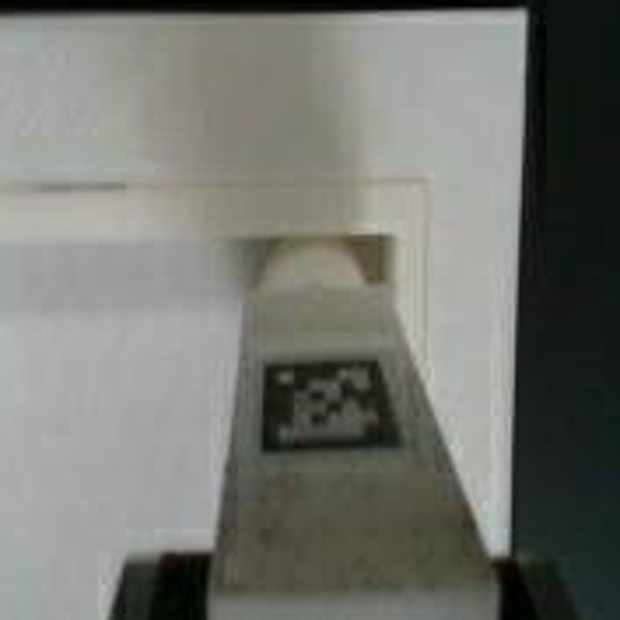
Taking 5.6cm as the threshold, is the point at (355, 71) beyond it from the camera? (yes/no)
yes
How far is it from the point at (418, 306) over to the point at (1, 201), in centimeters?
about 9.6cm
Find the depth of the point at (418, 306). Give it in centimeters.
about 12.8cm
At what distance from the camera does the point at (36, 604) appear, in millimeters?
about 166mm
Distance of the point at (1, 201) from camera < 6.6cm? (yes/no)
no
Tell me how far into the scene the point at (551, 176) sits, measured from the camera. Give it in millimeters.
about 152mm
